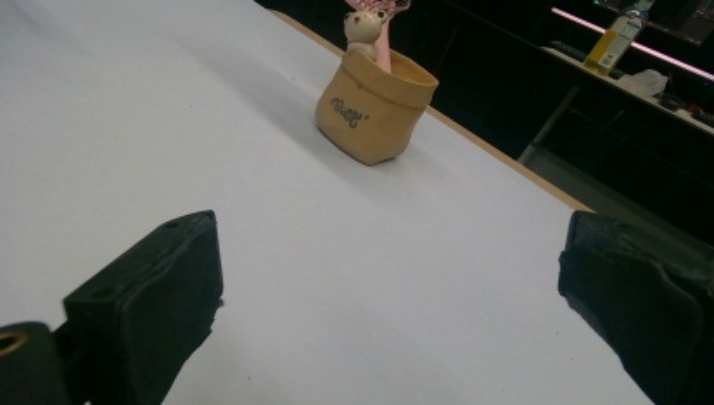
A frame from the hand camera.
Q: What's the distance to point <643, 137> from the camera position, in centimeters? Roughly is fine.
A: 146 cm
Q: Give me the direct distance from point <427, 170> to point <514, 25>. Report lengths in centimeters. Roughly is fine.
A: 144 cm
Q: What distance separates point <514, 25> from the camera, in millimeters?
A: 1486 mm
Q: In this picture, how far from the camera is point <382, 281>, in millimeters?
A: 212 mm
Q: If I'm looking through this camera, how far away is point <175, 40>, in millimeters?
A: 370 mm
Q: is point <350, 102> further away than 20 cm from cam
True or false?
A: true
